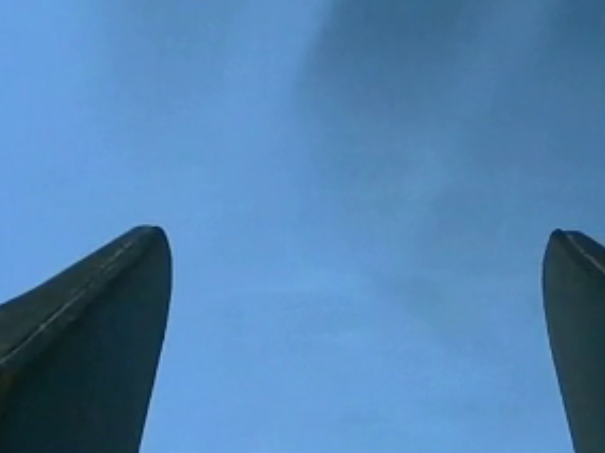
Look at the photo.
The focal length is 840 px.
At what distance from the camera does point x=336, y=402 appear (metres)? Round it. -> That's 0.24 meters.
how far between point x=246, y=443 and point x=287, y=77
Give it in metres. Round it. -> About 0.11 meters apart.
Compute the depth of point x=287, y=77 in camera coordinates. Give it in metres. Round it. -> About 0.20 meters from the camera.
